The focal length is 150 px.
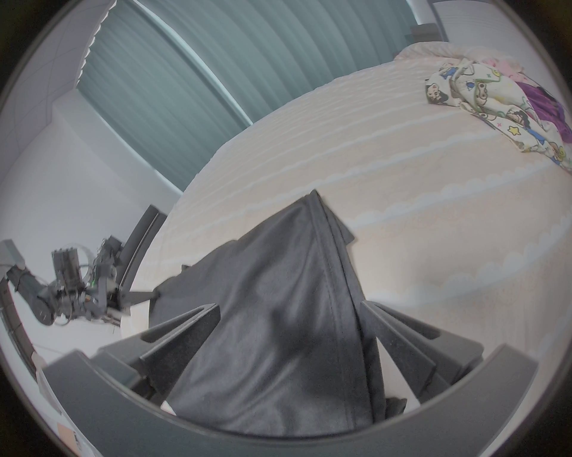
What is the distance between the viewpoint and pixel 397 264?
0.099m

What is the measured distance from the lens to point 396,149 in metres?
0.158

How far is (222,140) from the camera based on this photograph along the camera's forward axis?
1432 millimetres

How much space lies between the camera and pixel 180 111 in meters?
1.128

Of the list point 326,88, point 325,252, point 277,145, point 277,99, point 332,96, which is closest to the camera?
point 325,252

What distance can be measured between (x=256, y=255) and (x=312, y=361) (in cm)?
10.7

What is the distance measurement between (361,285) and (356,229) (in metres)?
0.051

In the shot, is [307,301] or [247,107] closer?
[307,301]

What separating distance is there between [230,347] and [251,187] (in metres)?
0.276

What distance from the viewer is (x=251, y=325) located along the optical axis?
11.6cm

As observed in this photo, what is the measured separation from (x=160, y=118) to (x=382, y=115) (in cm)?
204.7

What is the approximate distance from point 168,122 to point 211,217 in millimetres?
1791

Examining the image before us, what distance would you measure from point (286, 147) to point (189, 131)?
5.466 feet

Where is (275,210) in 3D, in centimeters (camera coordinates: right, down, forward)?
(-1.4, -2.7, 21.8)

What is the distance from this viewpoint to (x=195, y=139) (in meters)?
1.415

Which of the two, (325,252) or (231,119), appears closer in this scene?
(325,252)

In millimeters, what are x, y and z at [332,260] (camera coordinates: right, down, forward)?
(38, 26, 122)

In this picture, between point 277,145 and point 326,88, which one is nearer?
point 277,145

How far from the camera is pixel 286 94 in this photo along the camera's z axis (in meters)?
1.049

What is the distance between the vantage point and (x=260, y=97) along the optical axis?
3.535 feet

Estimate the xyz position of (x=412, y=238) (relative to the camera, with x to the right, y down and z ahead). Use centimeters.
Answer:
(10.0, 0.7, 10.1)

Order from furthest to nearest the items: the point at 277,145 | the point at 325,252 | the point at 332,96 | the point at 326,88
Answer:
the point at 326,88 → the point at 332,96 → the point at 277,145 → the point at 325,252

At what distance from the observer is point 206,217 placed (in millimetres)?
359
